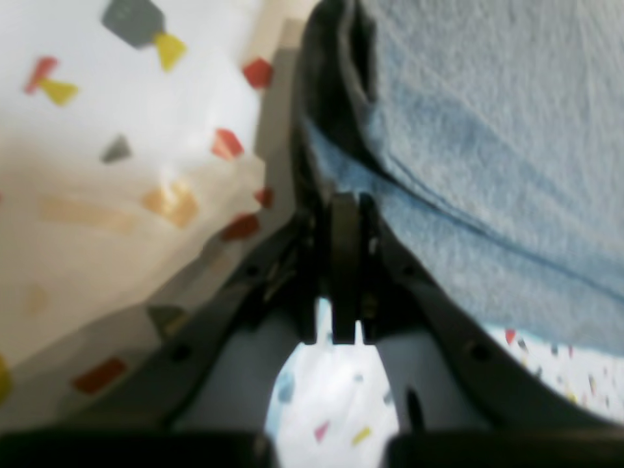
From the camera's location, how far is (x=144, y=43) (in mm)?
107

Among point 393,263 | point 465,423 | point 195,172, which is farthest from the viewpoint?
point 195,172

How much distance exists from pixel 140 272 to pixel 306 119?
0.240ft

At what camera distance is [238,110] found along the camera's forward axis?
12.1cm

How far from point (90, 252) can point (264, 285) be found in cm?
5.2

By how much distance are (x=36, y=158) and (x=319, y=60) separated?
91 mm

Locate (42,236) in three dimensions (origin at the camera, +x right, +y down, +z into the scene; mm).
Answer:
(-69, 1, 94)

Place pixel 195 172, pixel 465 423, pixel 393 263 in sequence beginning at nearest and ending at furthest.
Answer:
1. pixel 465 423
2. pixel 393 263
3. pixel 195 172

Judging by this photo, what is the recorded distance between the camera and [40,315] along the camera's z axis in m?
0.093

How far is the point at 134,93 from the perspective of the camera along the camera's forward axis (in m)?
0.106

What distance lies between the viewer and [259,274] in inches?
3.40

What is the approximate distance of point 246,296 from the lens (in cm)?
7.8

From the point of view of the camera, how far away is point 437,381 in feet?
0.212

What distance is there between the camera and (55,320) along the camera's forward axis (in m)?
0.095

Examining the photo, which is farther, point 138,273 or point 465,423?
point 138,273

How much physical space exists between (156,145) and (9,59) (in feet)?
0.123

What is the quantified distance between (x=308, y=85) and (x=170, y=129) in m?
0.049

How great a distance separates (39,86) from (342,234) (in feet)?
0.286

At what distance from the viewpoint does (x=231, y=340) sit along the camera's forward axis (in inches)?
2.71

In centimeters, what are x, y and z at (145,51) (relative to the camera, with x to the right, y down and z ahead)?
(-4.9, -5.4, 10.7)

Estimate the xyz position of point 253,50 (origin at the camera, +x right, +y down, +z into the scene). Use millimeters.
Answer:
(-20, -64, 124)

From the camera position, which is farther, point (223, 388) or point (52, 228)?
point (52, 228)

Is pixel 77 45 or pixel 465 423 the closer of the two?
pixel 465 423
